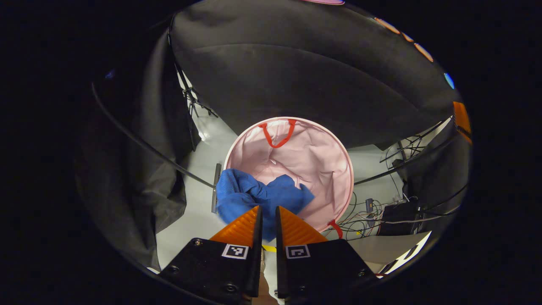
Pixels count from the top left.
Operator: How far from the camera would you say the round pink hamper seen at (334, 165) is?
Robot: 37.2 centimetres
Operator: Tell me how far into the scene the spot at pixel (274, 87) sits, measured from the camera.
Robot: 44.3 centimetres
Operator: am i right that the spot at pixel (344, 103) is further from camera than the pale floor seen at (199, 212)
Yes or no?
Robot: no
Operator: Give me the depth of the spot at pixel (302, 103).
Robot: 49.0 centimetres
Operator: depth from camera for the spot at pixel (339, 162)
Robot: 35.4 centimetres
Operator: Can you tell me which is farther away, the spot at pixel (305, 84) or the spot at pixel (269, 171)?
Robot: the spot at pixel (269, 171)
